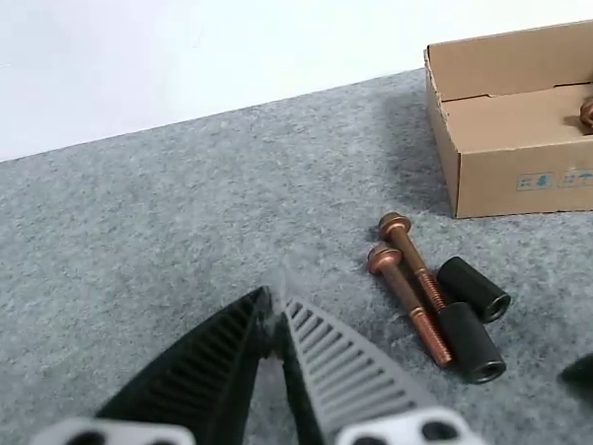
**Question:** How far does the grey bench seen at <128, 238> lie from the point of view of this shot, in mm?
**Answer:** Approximately 321 mm.

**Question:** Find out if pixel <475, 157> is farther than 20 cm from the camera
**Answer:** yes

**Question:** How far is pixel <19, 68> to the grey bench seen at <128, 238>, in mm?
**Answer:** Straight line: 225 mm.

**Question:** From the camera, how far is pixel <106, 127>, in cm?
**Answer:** Somewhere near 45.1 cm.

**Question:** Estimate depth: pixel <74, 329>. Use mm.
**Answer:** Estimated at 265 mm.

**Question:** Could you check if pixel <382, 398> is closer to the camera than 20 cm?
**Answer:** yes

